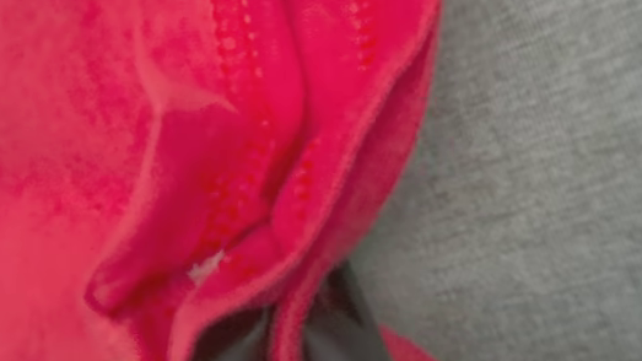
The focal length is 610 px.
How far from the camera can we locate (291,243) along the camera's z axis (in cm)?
8.6

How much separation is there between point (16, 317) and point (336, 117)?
76 millimetres

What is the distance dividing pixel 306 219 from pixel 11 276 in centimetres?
6.8

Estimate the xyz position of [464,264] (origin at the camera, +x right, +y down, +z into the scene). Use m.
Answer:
(0.020, 0.012, 0.089)

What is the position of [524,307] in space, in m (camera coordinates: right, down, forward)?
(0.028, 0.017, 0.086)

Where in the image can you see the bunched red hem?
(258, 113)

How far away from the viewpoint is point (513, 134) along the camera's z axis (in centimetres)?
8.8

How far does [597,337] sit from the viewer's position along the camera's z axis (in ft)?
0.271

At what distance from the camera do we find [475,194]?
0.089 m

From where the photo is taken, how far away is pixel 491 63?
89mm

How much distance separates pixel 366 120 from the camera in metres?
0.084

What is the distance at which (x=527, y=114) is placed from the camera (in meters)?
0.087

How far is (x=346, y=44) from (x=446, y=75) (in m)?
0.015

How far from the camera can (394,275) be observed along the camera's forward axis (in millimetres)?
93

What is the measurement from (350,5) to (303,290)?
42 mm
